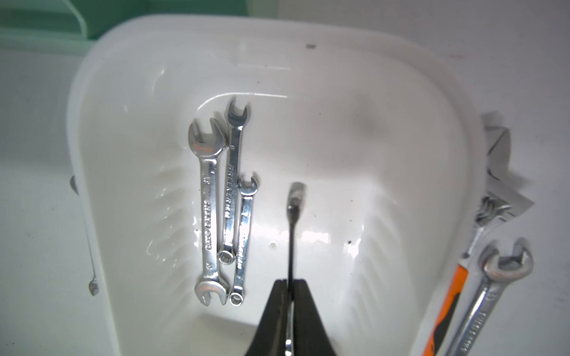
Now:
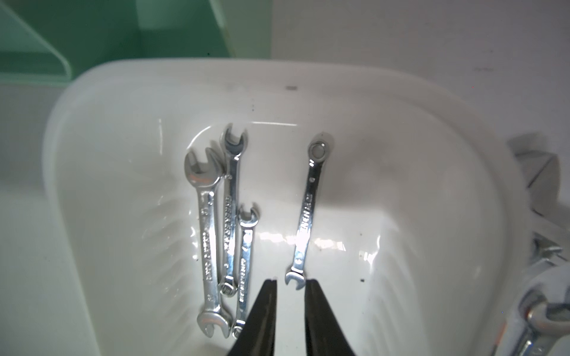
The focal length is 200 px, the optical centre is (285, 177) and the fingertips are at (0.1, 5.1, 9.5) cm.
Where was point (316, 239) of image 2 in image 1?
[312, 206]
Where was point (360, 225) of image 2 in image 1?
[351, 192]
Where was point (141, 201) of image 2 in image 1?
[148, 165]
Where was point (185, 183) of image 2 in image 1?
[188, 152]
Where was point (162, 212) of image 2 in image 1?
[165, 181]
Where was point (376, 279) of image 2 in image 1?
[363, 241]
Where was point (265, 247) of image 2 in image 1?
[263, 215]
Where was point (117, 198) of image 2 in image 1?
[129, 158]
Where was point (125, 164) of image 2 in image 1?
[136, 126]
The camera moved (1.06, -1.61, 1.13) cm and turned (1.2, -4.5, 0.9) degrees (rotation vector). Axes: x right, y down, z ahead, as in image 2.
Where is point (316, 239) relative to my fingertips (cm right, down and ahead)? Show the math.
In image 1: (312, 206)
Lens distortion: small, but non-square pixels can throw off triangulation
Depth by eye: about 13.4 cm
Right of the camera: about 2.1 cm
Down from the camera: about 3.9 cm
Offset = (right, down, depth) - fingertips = (2.1, 3.9, 13.4) - (0.1, 5.1, 9.5) = (2.0, -1.2, 3.9) cm
Would closing now pinch that exact spot? no
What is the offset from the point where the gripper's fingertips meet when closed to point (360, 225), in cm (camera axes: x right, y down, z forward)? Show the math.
In image 1: (351, 192)
Lens distortion: small
With the camera's turn undone = (351, 192) rotated by (-1.2, 4.5, -0.9) degrees = (369, 196)
Disparity in y = 196 - 225 = -29 px
Pixels from centre = 196 - 177 = 19 px
Depth = (focal length * move down - pixels from centre * move ahead) / disparity = (200 * (-1.61) - 19 * 1.13) / (-29) = (-322 - 21.47) / (-29) = -343.47 / (-29) = 11.8 cm
Right of the camera: about 4.5 cm
Down from the camera: about 2.7 cm
Offset = (right, down, depth) - fingertips = (4.5, 2.7, 11.8) - (0.1, 5.1, 9.5) = (4.4, -2.4, 2.3) cm
Would closing now pinch that exact spot? no
